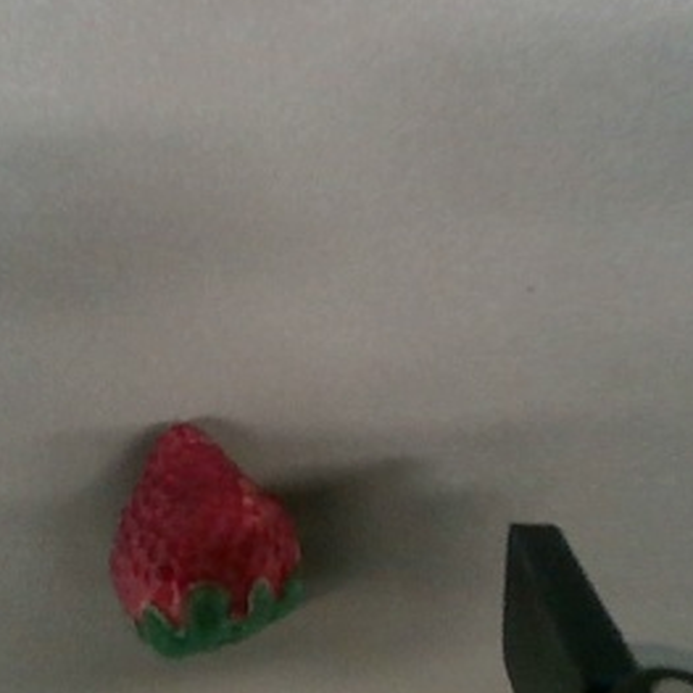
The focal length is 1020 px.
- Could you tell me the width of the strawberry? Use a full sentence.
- The strawberry is approximately 3.1 cm in width.
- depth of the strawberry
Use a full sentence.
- In camera coordinates, the strawberry has a depth of 15.9 cm.
